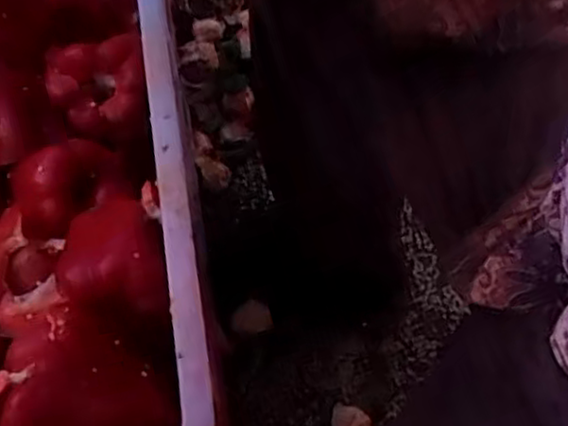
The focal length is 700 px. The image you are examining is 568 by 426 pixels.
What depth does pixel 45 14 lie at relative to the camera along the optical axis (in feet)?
2.013

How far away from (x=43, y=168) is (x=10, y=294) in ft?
0.302

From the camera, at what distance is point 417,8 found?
36.7 cm

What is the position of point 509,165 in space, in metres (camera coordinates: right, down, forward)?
(0.134, -0.029, 0.419)

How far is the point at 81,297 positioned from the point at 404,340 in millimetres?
378

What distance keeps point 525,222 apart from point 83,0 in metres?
0.439

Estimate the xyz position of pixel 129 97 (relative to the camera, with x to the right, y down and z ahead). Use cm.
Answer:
(-12.6, -9.3, 55.9)

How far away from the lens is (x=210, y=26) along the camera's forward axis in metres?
0.796

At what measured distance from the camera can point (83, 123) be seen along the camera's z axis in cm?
56.1

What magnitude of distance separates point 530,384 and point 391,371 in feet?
1.125

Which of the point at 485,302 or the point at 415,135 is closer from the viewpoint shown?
the point at 485,302

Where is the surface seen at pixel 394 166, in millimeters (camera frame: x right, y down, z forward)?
(77, -33, 487)

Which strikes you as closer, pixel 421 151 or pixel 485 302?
pixel 485 302

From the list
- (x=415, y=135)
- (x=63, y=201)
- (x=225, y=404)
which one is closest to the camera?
(x=415, y=135)

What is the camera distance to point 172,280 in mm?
387

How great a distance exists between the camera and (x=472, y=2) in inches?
14.49

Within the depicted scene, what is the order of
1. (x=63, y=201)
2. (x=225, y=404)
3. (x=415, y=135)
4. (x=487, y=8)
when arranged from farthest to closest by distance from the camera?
1. (x=225, y=404)
2. (x=63, y=201)
3. (x=415, y=135)
4. (x=487, y=8)

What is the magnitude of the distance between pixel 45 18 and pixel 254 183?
0.290 m

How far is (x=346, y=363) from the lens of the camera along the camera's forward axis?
0.703m

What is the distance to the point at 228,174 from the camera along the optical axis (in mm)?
779

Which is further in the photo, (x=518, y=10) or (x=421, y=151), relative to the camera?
(x=421, y=151)

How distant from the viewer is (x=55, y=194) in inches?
20.26

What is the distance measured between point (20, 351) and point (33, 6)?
1.042 feet
